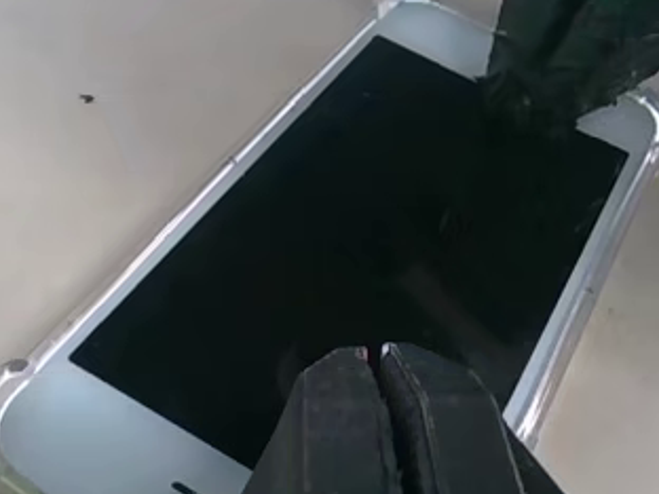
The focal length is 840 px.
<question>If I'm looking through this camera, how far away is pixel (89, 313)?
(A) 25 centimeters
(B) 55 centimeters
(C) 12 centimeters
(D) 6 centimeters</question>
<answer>C</answer>
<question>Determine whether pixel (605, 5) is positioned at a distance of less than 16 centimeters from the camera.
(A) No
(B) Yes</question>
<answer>B</answer>
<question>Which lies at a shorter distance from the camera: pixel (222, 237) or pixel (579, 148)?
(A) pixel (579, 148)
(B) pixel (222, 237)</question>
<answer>B</answer>
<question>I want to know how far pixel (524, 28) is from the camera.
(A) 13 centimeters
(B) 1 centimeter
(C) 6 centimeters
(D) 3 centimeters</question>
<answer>A</answer>
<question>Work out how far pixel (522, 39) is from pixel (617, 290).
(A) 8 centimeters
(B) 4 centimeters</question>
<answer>B</answer>
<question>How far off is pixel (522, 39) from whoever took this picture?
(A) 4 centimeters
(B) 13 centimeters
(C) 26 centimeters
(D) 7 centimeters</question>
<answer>B</answer>
